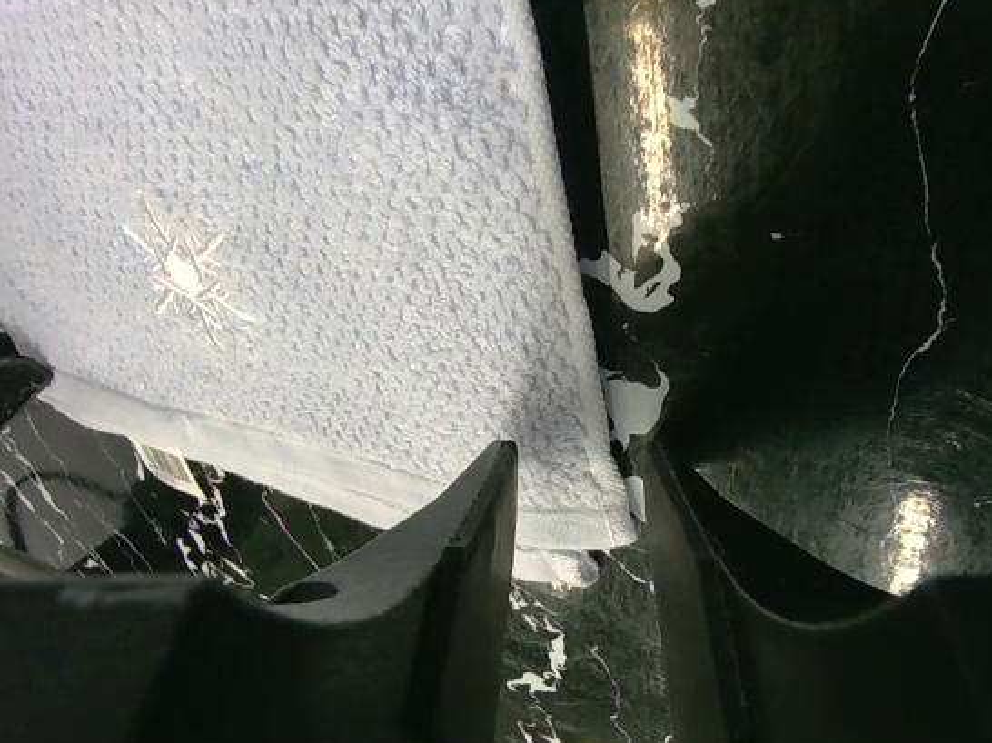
What's the spacing between the jaw tips and the barcode label @ (x=168, y=464)? Reply in plain English.
Answer:
The gap from the gripper tips to the barcode label @ (x=168, y=464) is around 8 in.
What's the spacing between the jaw tips and the towel @ (x=287, y=264)? Reply in plain English.
Answer:
The gap from the gripper tips to the towel @ (x=287, y=264) is around 3 in.
